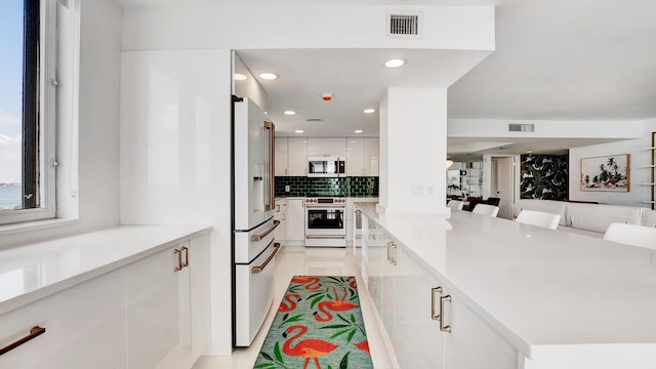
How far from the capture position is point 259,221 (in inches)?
86.7

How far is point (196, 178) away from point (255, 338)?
1.23m

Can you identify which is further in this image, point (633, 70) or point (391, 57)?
point (633, 70)

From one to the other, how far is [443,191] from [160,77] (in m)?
2.47

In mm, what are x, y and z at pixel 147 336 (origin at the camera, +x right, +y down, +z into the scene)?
(-789, 664, 1274)

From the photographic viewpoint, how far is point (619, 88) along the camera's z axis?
349cm

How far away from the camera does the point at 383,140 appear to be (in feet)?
9.62

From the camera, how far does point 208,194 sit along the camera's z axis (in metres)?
1.94

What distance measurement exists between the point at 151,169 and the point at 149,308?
1.01 metres

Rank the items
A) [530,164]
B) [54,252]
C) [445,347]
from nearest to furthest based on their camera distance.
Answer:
[445,347] → [54,252] → [530,164]

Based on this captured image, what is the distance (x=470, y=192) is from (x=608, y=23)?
11382 mm

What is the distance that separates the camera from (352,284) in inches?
132

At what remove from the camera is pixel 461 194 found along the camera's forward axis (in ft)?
40.2

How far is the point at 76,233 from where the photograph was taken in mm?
1607

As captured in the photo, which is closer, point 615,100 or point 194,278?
point 194,278

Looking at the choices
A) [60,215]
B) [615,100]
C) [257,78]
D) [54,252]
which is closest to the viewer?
[54,252]

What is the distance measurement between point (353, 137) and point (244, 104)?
396 centimetres

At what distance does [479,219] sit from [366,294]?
1400 mm

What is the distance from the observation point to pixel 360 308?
272 centimetres

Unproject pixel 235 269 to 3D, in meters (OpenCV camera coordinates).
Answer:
(-0.62, 0.57, 1.96)

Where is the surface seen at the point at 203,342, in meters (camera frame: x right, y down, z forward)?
(-0.77, 0.99, 1.82)

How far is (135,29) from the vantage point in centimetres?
196

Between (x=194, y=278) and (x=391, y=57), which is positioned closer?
(x=194, y=278)
